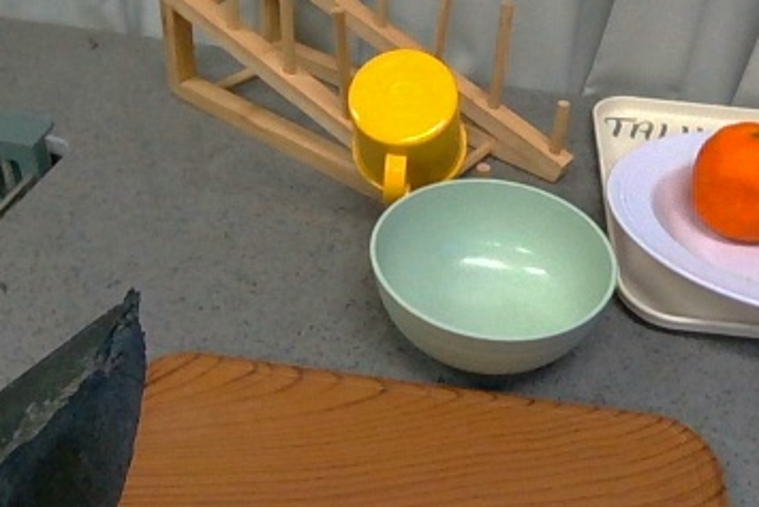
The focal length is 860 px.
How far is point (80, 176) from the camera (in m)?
0.624
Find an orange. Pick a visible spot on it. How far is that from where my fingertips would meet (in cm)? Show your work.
Where the fingertips would meet: pixel (500, 337), depth ~ 10.2 cm
Orange: pixel (749, 178), depth ~ 54.9 cm
Ahead = object depth - fingertip depth = 54.9 - 10.2 = 44.7 cm
Right of the fingertips ~ 20.6 cm
Down from the fingertips ~ -2.1 cm
Straight-line distance = sqrt(ahead**2 + right**2 + down**2) = sqrt(44.7**2 + 20.6**2 + (-2.1)**2) = 49.3 cm
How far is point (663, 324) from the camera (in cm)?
51.3
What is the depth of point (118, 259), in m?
0.546
